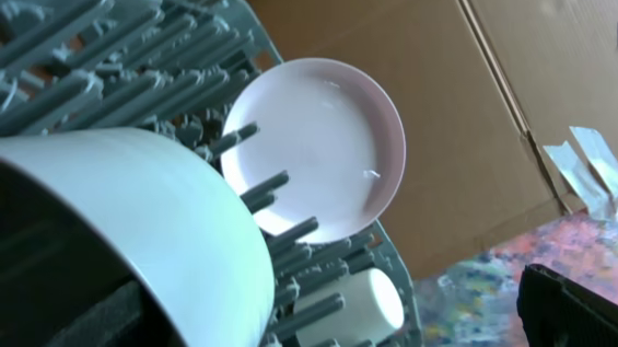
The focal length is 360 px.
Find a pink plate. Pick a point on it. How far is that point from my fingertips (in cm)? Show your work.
Where the fingertips would meet: pixel (347, 277), depth: about 9.5 cm
Pink plate: pixel (329, 138), depth: about 37.7 cm
Forward = object depth - fingertip depth = 37.7 - 9.5 = 28.2 cm
Right of the fingertips: about -2.2 cm
Down from the fingertips: about -4.7 cm
Total distance = sqrt(forward^2 + right^2 + down^2) = sqrt(28.2^2 + (-2.2)^2 + (-4.7)^2) = 28.7 cm
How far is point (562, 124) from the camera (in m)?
0.78
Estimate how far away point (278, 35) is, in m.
0.79
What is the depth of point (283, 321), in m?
0.30
